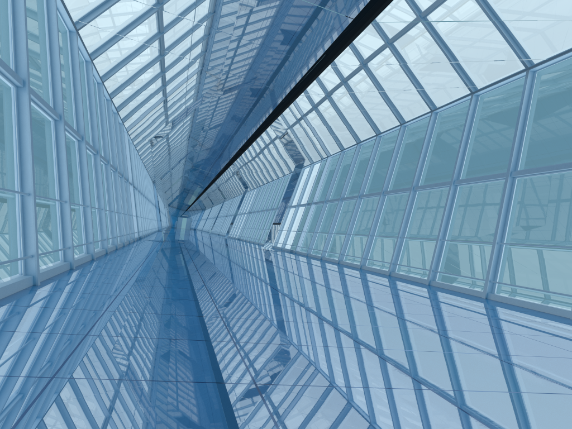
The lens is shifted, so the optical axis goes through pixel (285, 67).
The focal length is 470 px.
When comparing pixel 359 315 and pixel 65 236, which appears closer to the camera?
pixel 359 315

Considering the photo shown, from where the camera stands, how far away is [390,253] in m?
31.9

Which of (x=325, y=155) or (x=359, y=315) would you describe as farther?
(x=325, y=155)

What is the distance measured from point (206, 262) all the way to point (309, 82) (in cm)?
484

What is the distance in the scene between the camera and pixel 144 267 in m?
8.23

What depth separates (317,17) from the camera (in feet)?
21.6

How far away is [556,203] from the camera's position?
134 feet

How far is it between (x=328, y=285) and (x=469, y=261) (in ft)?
105

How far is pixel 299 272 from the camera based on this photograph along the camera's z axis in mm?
10205

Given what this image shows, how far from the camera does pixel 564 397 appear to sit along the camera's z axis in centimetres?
277

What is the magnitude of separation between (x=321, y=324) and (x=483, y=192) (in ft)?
125

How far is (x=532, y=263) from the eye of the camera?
38.0 meters

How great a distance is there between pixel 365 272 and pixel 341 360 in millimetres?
9742

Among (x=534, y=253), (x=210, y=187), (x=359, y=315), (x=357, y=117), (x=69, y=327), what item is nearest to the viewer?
(x=69, y=327)

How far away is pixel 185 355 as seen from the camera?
115 inches

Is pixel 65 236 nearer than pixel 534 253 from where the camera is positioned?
Yes

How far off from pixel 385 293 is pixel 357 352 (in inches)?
181

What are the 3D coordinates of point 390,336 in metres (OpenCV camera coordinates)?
(0.91, 2.34, 4.11)

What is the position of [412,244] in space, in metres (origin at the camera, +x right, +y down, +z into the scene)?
(8.79, 12.32, 32.87)

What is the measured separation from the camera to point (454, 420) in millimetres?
2227

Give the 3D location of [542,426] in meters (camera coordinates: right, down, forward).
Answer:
(1.23, 1.72, 2.26)

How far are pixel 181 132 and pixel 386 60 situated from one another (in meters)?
11.1

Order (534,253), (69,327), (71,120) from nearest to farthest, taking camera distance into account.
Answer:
(69,327), (71,120), (534,253)
